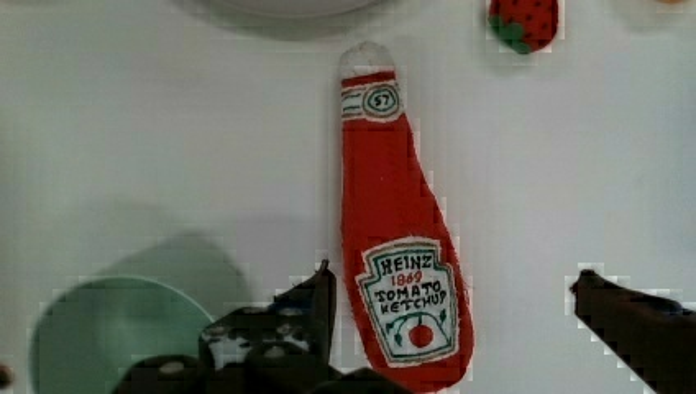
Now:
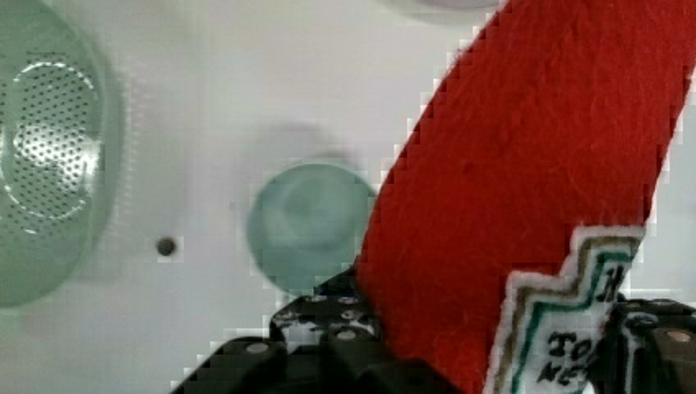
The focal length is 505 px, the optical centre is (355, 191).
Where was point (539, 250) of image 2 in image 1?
moved
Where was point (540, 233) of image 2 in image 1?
moved
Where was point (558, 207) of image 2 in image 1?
moved
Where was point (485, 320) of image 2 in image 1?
moved
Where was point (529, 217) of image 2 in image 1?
moved
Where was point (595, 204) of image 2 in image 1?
moved
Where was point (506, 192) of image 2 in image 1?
moved
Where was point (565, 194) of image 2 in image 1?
moved
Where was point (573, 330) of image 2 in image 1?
moved
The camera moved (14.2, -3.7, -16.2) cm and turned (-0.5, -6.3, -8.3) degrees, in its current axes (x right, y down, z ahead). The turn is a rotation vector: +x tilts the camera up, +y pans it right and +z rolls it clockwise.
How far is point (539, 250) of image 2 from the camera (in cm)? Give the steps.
Same point in image 1: it moved, so can't triangulate
Depth by eye ≈ 10.6 cm
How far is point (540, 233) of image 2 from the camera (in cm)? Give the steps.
Same point in image 1: it moved, so can't triangulate
Depth by eye ≈ 10.5 cm
